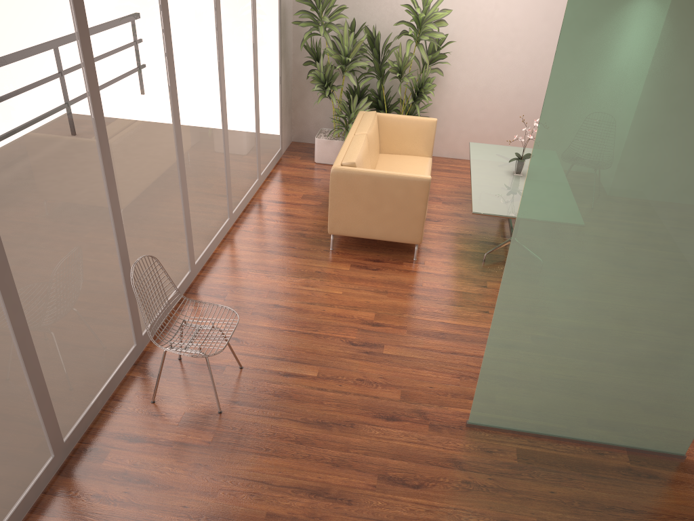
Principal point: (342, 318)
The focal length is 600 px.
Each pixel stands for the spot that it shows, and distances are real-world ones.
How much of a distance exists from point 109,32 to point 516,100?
5362mm

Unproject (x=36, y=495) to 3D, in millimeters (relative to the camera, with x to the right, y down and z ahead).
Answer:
(-1609, 930, 3146)

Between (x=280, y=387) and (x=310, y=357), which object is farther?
(x=310, y=357)

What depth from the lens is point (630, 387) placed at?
11.2ft

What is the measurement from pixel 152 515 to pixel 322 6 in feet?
18.2

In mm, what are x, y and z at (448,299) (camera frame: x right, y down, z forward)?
(882, -160, 4990)

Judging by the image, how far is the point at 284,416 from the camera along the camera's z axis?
377 cm

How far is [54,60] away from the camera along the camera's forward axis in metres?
2.83

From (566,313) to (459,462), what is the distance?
3.50 ft

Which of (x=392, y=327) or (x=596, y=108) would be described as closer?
(x=596, y=108)

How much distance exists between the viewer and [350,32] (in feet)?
22.6

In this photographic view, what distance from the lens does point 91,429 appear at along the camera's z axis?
11.8 feet

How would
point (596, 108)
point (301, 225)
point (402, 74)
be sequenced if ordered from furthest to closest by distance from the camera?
point (402, 74) > point (301, 225) > point (596, 108)

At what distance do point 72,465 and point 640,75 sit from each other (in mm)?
3445

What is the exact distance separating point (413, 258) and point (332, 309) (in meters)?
1.16

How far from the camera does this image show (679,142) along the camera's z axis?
2648mm

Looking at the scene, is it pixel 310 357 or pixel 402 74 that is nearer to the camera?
pixel 310 357

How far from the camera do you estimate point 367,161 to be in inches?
221

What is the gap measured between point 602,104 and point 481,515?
83.8 inches

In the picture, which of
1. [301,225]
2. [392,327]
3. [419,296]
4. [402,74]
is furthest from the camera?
[402,74]

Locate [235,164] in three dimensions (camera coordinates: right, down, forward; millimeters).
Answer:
(-1025, -1475, 5729)

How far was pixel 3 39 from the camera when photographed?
2476mm

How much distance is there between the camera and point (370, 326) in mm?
4616
